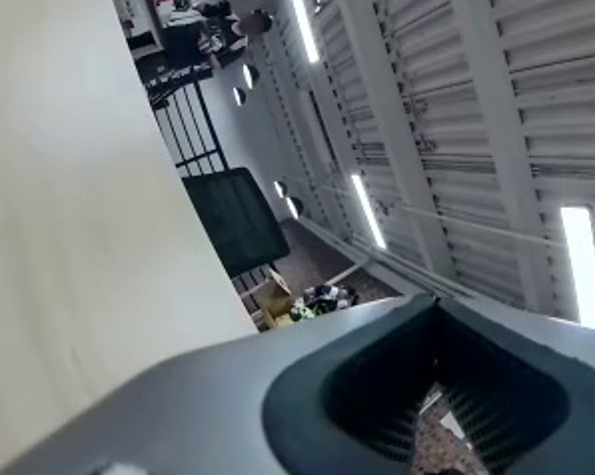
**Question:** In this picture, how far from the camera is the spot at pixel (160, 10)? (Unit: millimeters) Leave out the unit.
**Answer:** 1716

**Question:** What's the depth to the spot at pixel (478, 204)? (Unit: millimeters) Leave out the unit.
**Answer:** 2887

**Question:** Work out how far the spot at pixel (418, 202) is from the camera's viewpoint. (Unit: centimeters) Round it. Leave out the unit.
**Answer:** 365

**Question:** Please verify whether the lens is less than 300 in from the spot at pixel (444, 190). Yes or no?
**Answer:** Yes

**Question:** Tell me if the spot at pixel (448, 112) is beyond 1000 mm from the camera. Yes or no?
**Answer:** Yes

